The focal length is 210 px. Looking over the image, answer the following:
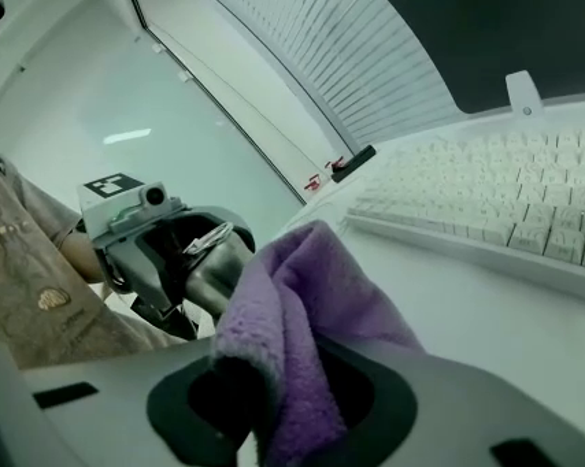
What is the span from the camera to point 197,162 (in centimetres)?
127.2

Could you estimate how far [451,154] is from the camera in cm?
18.2

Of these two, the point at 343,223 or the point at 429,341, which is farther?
the point at 343,223

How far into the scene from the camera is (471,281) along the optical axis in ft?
0.392

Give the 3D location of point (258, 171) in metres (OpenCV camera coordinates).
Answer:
(-0.240, -0.434, 1.412)

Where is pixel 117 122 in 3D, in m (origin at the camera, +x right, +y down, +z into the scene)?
(-1.201, -0.757, 1.052)

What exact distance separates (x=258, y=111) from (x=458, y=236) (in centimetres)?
187.5

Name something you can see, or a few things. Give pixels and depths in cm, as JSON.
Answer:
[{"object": "shiny container", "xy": [206, 269], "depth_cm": 10.9}]

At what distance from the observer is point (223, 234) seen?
0.122 m

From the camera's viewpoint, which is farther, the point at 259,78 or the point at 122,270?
the point at 259,78

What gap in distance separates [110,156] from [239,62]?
133.9cm

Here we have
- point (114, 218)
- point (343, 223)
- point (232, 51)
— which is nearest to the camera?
point (114, 218)

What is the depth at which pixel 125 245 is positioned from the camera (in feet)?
0.441

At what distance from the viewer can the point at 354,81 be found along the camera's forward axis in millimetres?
403

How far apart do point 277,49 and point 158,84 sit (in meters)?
1.226

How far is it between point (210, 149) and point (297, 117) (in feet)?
2.980

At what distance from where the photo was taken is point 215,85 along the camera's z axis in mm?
1329

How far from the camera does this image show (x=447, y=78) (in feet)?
0.729
